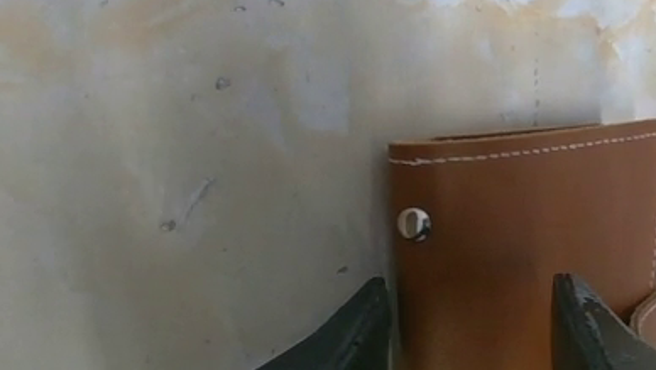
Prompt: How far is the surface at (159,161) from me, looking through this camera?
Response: The depth is 5.1 inches.

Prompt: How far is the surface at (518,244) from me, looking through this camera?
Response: The depth is 6.2 inches.

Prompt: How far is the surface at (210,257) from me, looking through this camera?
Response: The depth is 5.3 inches.

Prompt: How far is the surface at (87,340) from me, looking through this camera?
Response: The depth is 5.0 inches.

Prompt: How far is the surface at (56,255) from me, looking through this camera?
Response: The depth is 4.8 inches.

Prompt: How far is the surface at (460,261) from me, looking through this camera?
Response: The depth is 5.9 inches.

